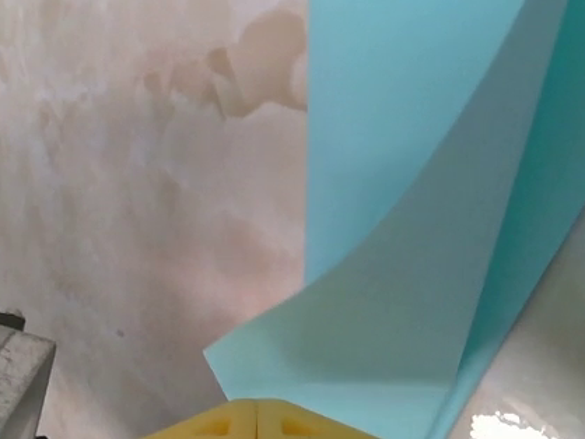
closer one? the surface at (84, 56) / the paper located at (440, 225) the paper located at (440, 225)
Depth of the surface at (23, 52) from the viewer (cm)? 26.7 cm
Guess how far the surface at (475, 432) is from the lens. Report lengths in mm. 118 mm
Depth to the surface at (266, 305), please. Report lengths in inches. 6.3 in
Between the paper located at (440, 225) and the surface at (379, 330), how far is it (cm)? 2.9 cm
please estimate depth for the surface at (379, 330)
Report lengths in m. 0.129 m
